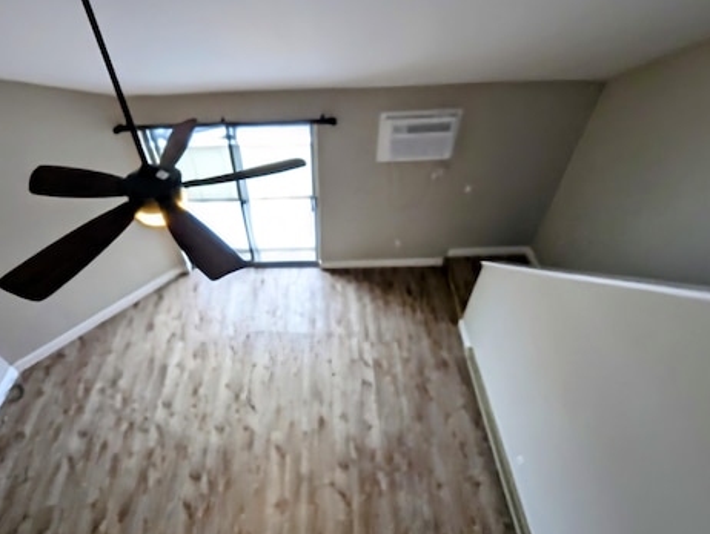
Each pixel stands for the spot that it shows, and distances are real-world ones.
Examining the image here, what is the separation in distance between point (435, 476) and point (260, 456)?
3.48 ft

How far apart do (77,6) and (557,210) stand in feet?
10.8

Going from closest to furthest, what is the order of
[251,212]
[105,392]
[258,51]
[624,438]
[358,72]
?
1. [624,438]
2. [258,51]
3. [358,72]
4. [105,392]
5. [251,212]

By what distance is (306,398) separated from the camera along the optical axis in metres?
2.88

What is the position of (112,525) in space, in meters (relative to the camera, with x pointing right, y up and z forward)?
(-1.38, -1.47, 2.28)

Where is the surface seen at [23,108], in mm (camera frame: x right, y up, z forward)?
(-1855, 890, 2221)

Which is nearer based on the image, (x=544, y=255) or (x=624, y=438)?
(x=624, y=438)

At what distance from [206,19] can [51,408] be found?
108 inches

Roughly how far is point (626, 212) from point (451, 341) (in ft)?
4.52

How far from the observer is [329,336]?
10.7 feet

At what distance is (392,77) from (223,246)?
1.73 m

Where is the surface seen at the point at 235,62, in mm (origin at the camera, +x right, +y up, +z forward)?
(-603, 1025, 2080)

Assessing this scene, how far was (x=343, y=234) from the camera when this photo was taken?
3617 mm

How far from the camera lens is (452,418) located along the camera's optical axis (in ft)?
9.18

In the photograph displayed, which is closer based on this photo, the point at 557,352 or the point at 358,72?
the point at 557,352

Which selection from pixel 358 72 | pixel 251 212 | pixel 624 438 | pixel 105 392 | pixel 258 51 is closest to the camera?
pixel 624 438

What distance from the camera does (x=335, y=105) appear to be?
283 cm

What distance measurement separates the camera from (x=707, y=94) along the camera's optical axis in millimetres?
2047

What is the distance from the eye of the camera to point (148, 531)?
2.27m

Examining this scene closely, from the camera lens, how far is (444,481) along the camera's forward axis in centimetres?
252

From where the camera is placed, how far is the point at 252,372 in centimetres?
302

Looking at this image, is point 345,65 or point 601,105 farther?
point 601,105

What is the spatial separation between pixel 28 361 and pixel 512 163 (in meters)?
3.86
